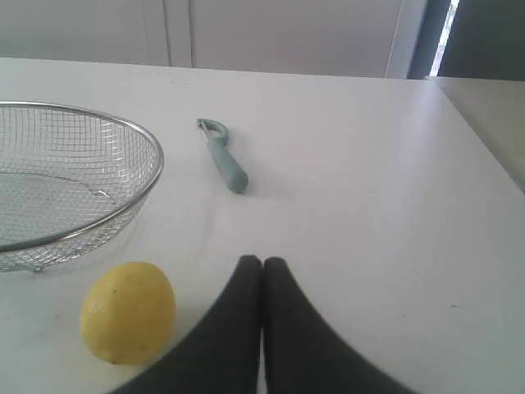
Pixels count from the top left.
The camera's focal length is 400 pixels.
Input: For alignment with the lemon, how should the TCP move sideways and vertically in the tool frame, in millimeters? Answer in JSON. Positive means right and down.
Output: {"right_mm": -79, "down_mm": 88}
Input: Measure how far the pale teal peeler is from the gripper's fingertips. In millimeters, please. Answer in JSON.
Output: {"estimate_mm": 301}
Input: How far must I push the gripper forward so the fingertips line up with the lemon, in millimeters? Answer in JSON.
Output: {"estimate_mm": 103}
